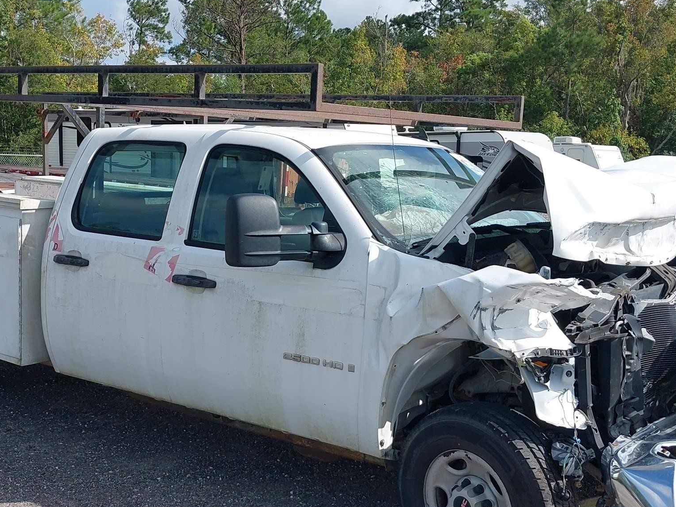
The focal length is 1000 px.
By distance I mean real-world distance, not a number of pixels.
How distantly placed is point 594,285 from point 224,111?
2.66 metres

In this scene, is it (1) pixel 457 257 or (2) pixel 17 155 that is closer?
(1) pixel 457 257

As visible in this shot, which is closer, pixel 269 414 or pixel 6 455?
pixel 269 414

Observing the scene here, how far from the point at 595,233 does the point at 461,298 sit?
734 mm

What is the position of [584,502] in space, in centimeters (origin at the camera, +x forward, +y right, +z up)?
(437, 107, -109)

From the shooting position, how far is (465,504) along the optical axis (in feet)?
14.0

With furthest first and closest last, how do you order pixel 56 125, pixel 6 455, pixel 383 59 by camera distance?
pixel 383 59 > pixel 56 125 > pixel 6 455

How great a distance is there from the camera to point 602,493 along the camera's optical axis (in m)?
4.38

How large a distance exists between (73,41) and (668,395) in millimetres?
48788

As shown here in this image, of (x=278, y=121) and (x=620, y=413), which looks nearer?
(x=620, y=413)

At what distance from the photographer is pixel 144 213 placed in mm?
5570

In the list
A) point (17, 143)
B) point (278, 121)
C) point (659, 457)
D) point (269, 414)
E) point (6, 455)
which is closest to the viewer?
point (659, 457)

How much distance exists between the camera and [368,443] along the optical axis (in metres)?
4.55

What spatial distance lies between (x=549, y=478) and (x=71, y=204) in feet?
10.8

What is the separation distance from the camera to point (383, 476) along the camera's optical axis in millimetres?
5683

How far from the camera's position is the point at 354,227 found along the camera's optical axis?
183 inches

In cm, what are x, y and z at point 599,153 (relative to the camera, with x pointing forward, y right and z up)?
(1776, 458, 174)

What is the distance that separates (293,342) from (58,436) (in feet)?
7.52

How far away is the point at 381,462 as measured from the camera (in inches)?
185

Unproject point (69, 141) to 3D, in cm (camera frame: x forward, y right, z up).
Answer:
(2948, -799, 334)

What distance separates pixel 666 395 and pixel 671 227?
81 cm

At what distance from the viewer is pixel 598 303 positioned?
4200 millimetres

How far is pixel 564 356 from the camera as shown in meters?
4.08
